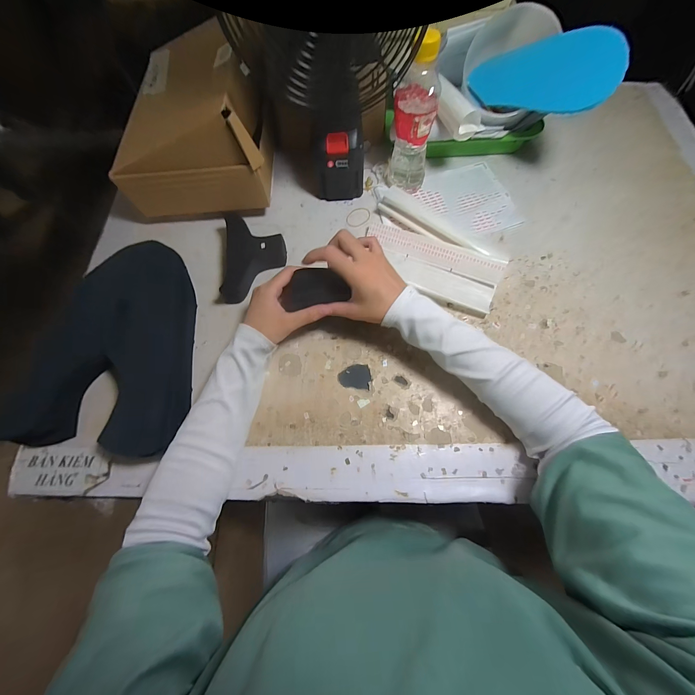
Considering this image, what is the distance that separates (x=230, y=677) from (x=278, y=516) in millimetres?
337

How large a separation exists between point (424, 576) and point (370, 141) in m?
0.622

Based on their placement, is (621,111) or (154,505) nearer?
(154,505)

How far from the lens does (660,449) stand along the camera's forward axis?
1.079ft

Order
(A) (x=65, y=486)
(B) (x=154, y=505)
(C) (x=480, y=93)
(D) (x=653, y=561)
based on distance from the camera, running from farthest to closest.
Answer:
(C) (x=480, y=93)
(A) (x=65, y=486)
(B) (x=154, y=505)
(D) (x=653, y=561)

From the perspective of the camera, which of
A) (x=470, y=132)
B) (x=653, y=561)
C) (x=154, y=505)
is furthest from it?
(x=470, y=132)

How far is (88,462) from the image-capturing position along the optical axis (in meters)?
0.359

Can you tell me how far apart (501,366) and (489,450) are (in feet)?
0.354

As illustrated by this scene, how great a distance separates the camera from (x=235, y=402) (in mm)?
335

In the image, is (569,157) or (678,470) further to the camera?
(569,157)

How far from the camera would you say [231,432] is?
33.4 cm

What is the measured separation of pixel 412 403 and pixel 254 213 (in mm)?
395

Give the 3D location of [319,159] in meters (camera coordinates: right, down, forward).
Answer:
(-0.042, -0.277, 0.430)

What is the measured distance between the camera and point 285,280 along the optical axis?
359 millimetres

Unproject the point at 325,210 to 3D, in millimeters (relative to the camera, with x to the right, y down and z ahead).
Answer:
(-37, -228, 487)

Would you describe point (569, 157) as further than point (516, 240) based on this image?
Yes

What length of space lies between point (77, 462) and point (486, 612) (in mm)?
454

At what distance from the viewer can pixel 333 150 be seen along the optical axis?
41.3cm

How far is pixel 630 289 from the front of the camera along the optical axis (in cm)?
40.9

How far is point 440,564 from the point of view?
23.7 cm

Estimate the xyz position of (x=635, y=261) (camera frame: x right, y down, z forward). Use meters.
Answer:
(0.418, -0.125, 0.424)

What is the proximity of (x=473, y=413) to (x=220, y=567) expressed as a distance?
116.5 cm

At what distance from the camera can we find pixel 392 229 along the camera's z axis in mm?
450
